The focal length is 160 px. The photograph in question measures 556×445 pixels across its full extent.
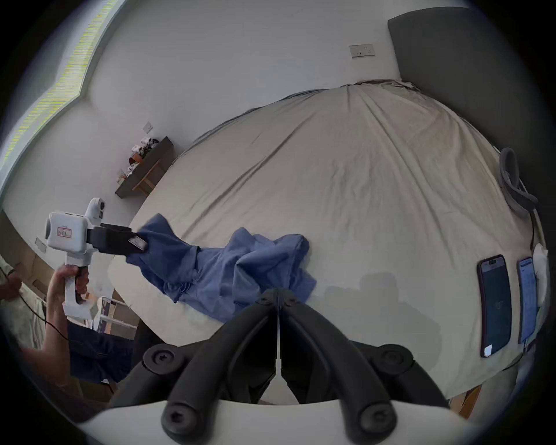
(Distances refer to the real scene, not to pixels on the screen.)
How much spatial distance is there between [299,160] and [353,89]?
0.80 m

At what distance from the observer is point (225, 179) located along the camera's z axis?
0.55 m

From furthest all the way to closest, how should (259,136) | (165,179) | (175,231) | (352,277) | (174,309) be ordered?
(165,179), (259,136), (175,231), (174,309), (352,277)

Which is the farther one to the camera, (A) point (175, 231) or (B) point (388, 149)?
(A) point (175, 231)

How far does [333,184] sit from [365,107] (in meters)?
0.51

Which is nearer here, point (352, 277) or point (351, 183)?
point (352, 277)

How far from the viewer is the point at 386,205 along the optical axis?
0.26 metres

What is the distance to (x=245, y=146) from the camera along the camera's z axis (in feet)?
2.19

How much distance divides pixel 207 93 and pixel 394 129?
1421 millimetres

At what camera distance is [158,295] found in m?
0.35

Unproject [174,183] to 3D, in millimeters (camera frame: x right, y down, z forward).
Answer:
(-614, -235, 837)

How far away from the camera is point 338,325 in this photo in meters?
0.19

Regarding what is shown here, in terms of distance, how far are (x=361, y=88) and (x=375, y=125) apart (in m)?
0.64

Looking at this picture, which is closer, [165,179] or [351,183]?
[351,183]

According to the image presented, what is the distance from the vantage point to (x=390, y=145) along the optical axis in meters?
0.34

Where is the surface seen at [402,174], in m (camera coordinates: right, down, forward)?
(0.265, -0.103, 0.277)

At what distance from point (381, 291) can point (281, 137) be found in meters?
0.59

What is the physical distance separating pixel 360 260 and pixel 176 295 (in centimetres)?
36.3

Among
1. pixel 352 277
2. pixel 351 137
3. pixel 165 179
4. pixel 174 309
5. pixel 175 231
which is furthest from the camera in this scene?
pixel 165 179

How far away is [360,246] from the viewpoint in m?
0.24

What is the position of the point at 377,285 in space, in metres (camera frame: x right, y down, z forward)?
(0.140, 0.088, 0.194)

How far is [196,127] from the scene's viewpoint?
132.7cm

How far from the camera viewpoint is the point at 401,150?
0.31 m
